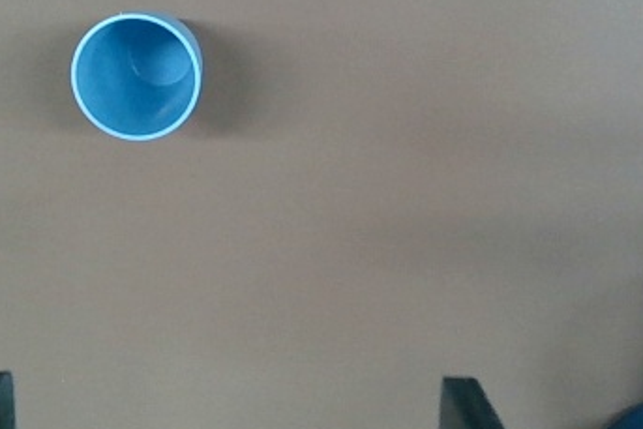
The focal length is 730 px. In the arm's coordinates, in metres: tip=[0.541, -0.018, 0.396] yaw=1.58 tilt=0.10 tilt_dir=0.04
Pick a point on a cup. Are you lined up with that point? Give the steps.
Cup: at (137, 62)
Going straight down, the gripper lands at: (261, 96)
Offset right in the image ≈ -0.092 m
Offset up in the image ≈ 0.028 m
Image right, in the arm's axes = (cos(yaw), sin(yaw)) = (cos(1.58), sin(1.58)) = (-0.009, 1.000)
Image up, in the arm's axes = (-sin(yaw), cos(yaw)) = (-1.000, -0.009)
Move = offset right * image right + offset up * image up = -0.092 * (-0.009, 1.000) + 0.028 * (-1.000, -0.009) = (-0.027, -0.092) m
Target = tip + move = (0.541, -0.018) + (-0.027, -0.092) = (0.514, -0.110) m
Distance to move = sqrt((-0.027)^2 + (-0.092)^2) = 0.096 m
Lined up (within 0.02 m)? 0.096 >= 0.02, so no
